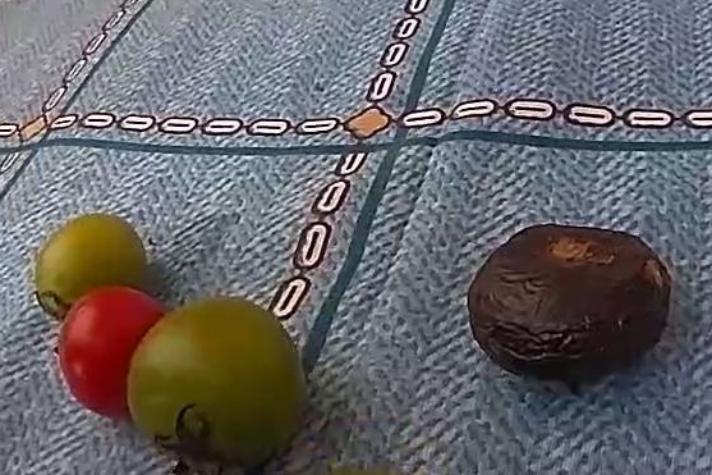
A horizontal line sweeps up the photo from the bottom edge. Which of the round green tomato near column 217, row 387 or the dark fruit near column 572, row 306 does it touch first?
the round green tomato
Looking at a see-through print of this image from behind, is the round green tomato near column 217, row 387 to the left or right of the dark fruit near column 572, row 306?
right
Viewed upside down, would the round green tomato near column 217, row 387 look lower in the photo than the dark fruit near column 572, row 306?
no
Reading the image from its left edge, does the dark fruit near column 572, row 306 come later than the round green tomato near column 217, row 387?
yes
